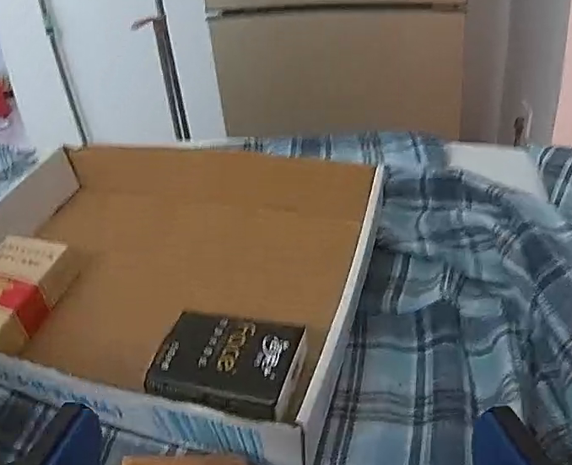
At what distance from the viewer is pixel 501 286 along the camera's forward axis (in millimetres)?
262

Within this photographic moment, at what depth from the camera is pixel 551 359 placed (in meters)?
0.207

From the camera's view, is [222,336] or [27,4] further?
[27,4]

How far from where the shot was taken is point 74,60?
1616mm

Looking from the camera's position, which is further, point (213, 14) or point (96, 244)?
point (213, 14)

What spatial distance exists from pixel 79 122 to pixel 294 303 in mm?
1728

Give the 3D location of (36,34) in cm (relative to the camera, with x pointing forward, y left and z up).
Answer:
(156.3, 85.8, 70.2)

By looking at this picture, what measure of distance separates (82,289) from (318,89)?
86.0 centimetres

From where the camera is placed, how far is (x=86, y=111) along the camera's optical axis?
1.736 metres

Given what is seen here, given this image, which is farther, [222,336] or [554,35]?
[554,35]

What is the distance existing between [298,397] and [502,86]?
154.7cm

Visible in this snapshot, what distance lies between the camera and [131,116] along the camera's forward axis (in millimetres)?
1731

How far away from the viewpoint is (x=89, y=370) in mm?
249

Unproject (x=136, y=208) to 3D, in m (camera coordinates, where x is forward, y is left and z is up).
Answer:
(0.363, 0.107, 0.018)

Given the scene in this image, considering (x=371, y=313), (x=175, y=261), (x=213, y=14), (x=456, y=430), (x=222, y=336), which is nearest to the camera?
(x=456, y=430)

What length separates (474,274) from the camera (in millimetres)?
274

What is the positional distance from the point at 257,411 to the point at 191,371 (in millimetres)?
36

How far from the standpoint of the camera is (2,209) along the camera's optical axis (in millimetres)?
319

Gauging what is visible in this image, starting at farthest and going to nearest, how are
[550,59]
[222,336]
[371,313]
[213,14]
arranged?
1. [550,59]
2. [213,14]
3. [371,313]
4. [222,336]

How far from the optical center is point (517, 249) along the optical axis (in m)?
0.251

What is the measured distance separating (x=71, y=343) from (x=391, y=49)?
0.906 m

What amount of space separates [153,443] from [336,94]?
95.2cm

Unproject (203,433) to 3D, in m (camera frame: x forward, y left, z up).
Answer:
(0.194, 0.033, -0.080)
